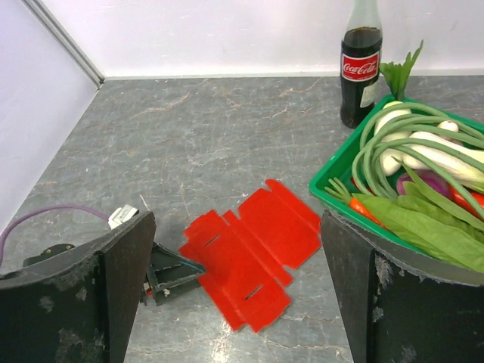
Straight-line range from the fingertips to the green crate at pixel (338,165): 39.1 centimetres.
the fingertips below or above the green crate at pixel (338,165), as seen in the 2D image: Below.
